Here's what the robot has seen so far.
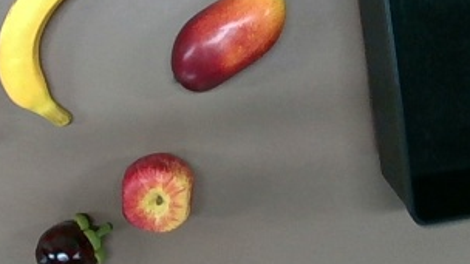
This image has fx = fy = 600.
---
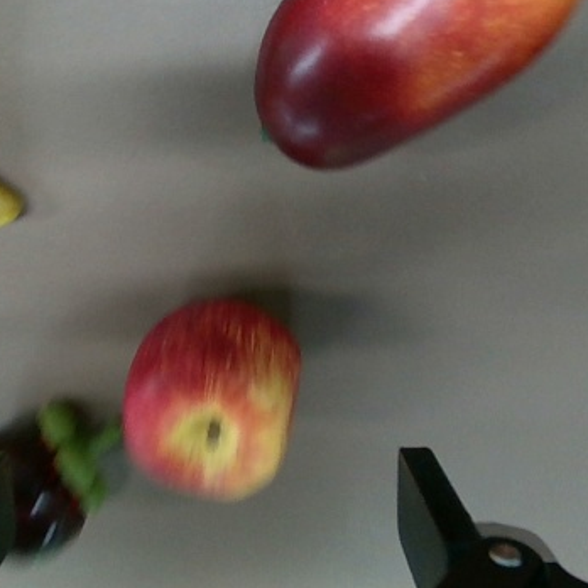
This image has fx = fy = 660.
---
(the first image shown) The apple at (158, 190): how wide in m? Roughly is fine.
about 0.06 m
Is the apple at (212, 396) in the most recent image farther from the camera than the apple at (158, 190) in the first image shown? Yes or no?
no
